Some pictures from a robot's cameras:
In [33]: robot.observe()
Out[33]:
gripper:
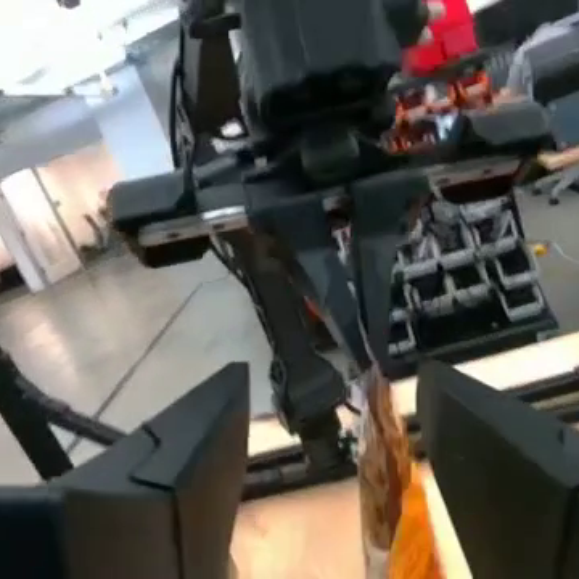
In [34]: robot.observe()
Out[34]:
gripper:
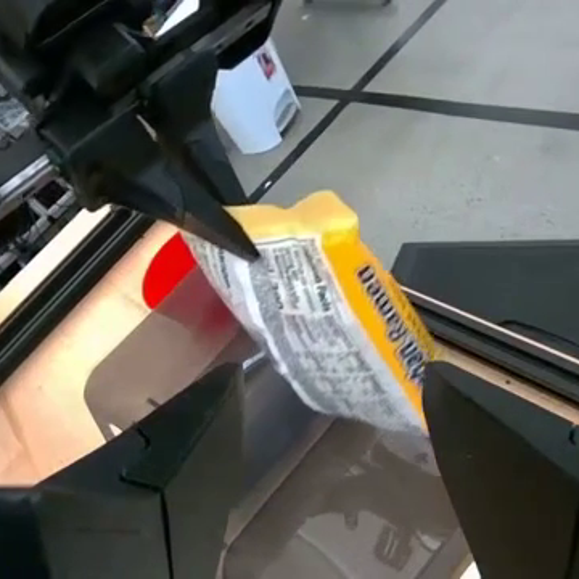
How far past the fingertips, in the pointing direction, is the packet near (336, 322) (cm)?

Something like 8.9 centimetres.

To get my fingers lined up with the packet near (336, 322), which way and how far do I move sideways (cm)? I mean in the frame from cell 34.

Probably 1.0 centimetres right.

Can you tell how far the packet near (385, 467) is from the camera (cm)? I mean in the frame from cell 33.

I'd say 16.7 centimetres.

